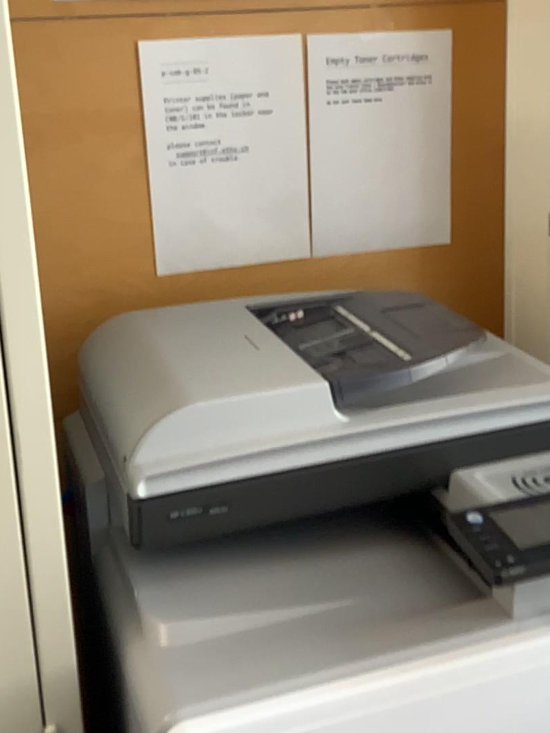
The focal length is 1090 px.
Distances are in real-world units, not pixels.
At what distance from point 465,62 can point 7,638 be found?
918 mm

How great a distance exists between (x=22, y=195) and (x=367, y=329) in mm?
448

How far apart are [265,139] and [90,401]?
1.49ft

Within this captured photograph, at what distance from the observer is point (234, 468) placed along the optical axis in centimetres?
101

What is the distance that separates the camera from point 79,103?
1314 mm

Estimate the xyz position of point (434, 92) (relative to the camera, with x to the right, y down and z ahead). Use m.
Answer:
(0.22, -0.37, 1.44)

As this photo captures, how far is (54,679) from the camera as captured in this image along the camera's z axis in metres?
0.96

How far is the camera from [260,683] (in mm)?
909

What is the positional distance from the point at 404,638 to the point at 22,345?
0.40 metres

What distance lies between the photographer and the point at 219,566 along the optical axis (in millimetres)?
1079

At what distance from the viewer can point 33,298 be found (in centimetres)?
86

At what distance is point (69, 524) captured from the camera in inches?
45.0

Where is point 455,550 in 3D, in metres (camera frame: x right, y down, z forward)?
(0.18, 0.18, 1.08)

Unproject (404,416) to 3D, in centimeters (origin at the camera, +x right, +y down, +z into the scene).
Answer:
(12, 5, 105)

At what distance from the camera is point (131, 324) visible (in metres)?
1.19

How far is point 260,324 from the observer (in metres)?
1.20
